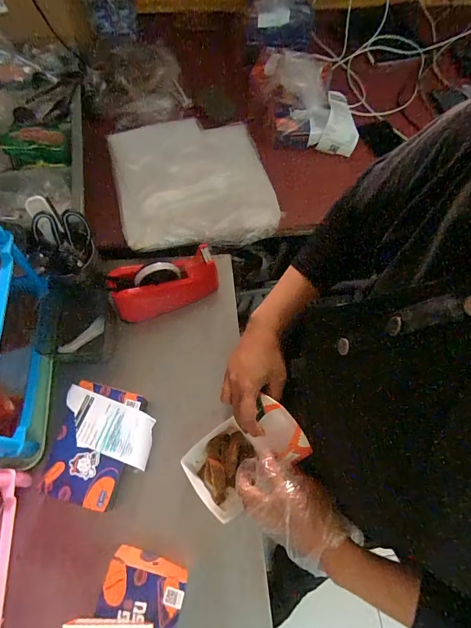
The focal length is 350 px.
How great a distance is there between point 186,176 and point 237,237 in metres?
0.19

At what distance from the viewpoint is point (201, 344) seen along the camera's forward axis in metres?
0.73

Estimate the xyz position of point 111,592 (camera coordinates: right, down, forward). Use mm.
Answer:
(-169, 377, 458)

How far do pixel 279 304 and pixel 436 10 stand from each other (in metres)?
1.06

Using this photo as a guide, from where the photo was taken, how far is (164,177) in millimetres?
748

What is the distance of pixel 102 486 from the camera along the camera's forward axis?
1.674 ft

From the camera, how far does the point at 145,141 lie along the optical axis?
0.77 m

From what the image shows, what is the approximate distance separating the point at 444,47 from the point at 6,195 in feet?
3.79

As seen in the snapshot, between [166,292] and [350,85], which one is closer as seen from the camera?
[166,292]

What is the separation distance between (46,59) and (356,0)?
837 mm

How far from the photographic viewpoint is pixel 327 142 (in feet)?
2.64

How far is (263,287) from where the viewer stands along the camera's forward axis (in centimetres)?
95.2

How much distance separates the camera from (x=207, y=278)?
2.133 ft

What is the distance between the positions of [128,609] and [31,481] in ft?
0.78

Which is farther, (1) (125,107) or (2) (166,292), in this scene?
(1) (125,107)

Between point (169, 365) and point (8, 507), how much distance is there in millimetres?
336

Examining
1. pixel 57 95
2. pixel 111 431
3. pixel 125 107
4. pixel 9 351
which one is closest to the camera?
pixel 111 431

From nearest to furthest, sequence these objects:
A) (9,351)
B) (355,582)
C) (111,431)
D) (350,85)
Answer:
(355,582)
(111,431)
(9,351)
(350,85)

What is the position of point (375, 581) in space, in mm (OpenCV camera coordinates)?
(146, 284, 377)

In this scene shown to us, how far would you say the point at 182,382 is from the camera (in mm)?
703

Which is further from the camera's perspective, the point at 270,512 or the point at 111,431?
the point at 111,431

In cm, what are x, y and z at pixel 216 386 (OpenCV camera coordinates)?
(-4.2, 15.1, 72.4)

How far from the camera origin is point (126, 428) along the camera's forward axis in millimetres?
543
